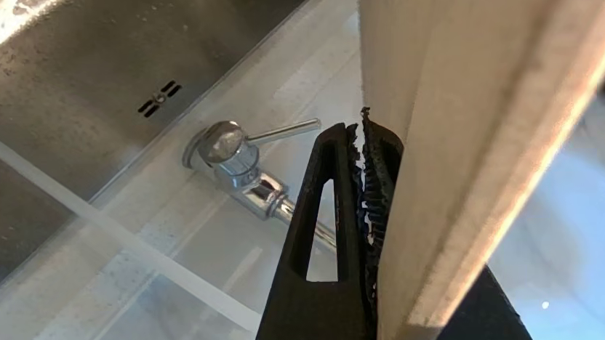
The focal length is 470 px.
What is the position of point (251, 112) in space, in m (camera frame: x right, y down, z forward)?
(-0.062, -0.069, 0.561)

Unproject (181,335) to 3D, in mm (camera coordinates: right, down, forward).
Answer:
(-122, 166, 479)

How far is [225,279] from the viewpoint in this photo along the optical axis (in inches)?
19.75

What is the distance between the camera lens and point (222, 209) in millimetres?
528

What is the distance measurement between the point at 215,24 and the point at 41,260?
0.30 meters

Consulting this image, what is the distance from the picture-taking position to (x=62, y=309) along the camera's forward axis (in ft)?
1.53

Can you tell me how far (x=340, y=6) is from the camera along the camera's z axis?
61.2 cm

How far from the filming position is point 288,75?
1.948ft

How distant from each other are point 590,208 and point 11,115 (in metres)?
0.66

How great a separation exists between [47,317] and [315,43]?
43.2 centimetres

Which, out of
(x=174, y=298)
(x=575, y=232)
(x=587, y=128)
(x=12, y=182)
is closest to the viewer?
(x=12, y=182)

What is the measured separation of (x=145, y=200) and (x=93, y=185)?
53 mm

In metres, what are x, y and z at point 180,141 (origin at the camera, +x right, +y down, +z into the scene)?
(-0.123, -0.029, 0.476)

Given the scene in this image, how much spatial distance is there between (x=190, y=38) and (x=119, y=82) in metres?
0.09

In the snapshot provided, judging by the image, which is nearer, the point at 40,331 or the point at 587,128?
the point at 40,331

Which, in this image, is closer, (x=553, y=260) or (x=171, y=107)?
(x=171, y=107)

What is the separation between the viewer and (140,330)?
0.48 m

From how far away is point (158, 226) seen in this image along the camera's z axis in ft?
1.66

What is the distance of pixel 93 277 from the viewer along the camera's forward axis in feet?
1.56

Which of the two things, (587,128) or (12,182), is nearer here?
(12,182)

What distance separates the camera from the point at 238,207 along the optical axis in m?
0.53

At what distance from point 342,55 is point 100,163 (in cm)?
34.9

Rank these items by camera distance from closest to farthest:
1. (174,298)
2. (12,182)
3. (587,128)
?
(12,182)
(174,298)
(587,128)
